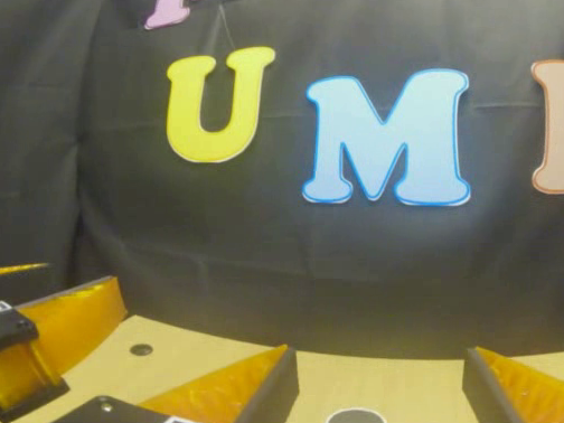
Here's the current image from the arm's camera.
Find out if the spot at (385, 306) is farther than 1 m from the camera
No
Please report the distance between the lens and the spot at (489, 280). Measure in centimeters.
65.1 cm
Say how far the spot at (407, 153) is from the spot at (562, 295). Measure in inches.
20.3 in
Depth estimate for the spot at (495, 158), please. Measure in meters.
0.617 m
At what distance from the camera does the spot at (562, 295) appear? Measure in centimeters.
60.2 cm
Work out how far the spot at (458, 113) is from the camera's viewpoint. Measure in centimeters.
63.9 cm
